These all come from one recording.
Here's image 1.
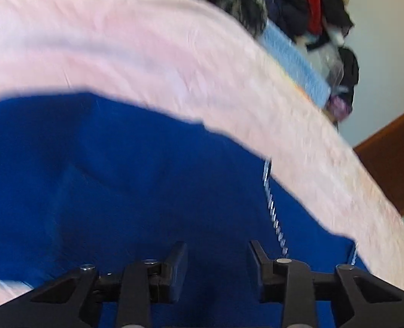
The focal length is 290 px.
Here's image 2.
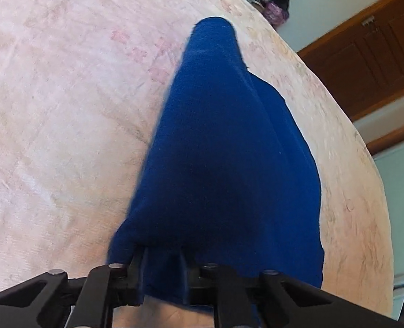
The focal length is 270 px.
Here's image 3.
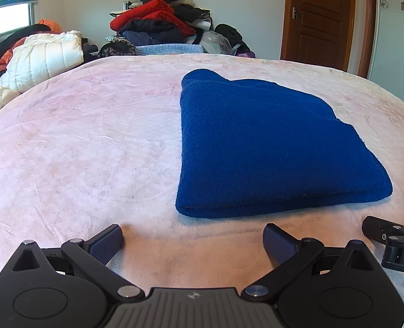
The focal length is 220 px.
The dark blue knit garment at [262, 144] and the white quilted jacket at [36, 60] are 726 mm apart.
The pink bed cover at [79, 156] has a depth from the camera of 201 mm.
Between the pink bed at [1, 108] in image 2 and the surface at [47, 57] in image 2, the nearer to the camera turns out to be the pink bed at [1, 108] in image 2.
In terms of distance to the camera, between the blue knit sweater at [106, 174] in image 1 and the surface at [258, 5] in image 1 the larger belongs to the surface at [258, 5] in image 1.
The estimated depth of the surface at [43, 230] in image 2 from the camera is 126 mm.
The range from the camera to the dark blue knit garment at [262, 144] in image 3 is 177 mm.
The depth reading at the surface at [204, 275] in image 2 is 98 mm.
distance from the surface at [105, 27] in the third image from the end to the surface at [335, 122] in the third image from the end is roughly 1950 mm
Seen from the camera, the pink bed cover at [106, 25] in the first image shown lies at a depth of 263 mm.
